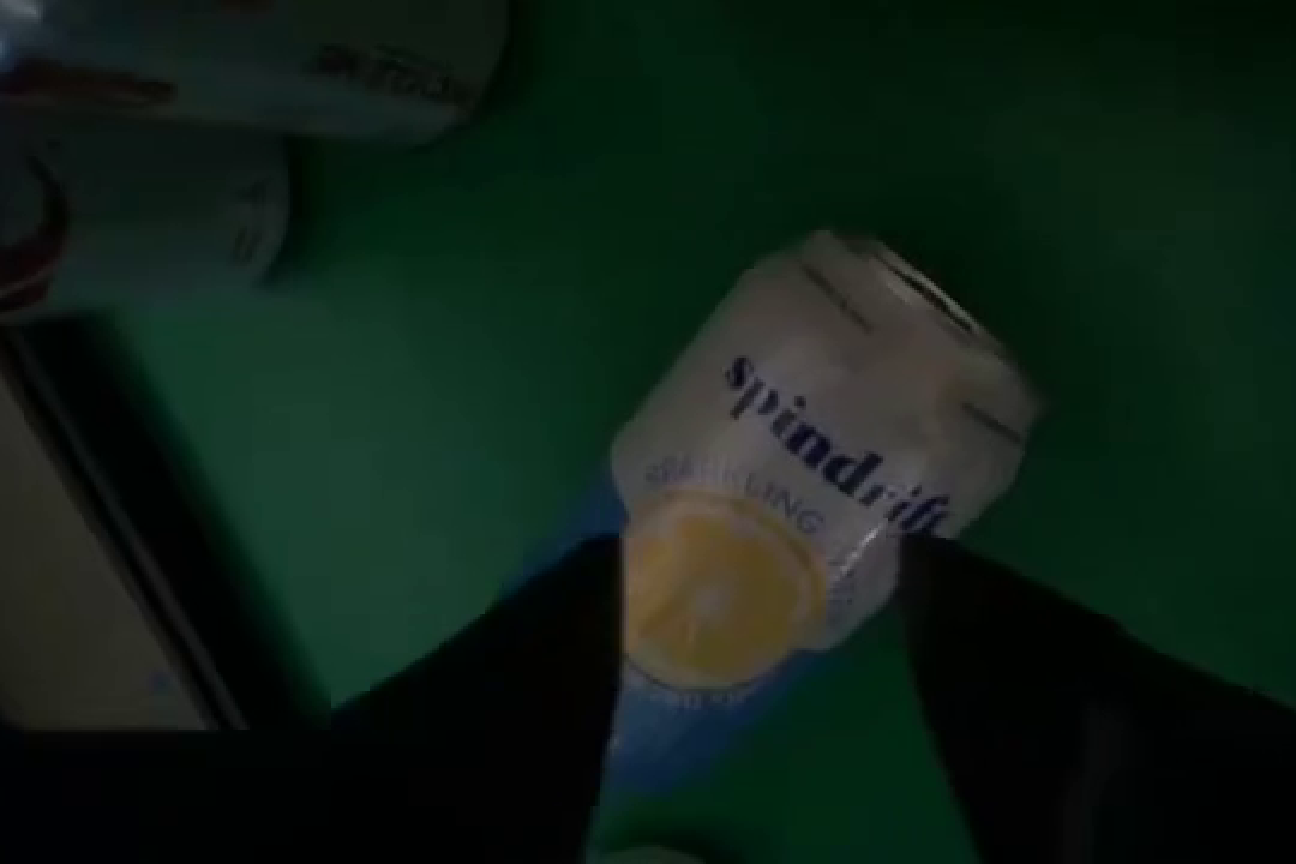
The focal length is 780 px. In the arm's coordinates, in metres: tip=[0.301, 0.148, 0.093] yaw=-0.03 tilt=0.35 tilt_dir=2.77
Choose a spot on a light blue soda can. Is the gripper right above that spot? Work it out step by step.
Light blue soda can: pixel (834, 430)
Where the gripper would land: (797, 508)
Gap right in the picture: about 0.006 m
Gap up in the picture: about 0.014 m
Picture right, in the arm's axes = (cos(yaw), sin(yaw)) = (cos(-0.03), sin(-0.03)) = (1.000, -0.030)
Picture up, in the arm's axes = (-sin(yaw), cos(yaw)) = (0.030, 1.000)
Move = gap right * picture right + gap up * picture up = 0.006 * (1.000, -0.030) + 0.014 * (0.030, 1.000) = (0.006, 0.014) m
New position = tip + move = (0.301, 0.148) + (0.006, 0.014) = (0.307, 0.162) m
Distance to move = sqrt(0.006^2 + 0.014^2) = 0.015 m
Lined up (within 0.02 m)? 0.015 < 0.02, so yes
